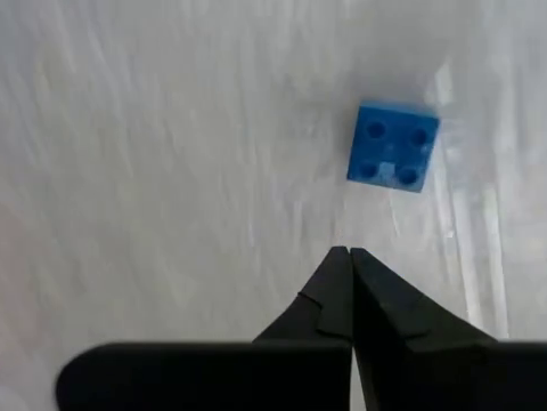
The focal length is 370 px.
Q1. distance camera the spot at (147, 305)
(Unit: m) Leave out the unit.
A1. 0.236

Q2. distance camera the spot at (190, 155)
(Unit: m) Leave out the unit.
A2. 0.189

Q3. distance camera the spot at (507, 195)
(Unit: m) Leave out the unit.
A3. 0.159

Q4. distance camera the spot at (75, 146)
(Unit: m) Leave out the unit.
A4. 0.204

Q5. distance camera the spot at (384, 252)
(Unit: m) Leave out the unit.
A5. 0.184

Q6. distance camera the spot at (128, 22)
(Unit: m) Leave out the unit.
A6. 0.172

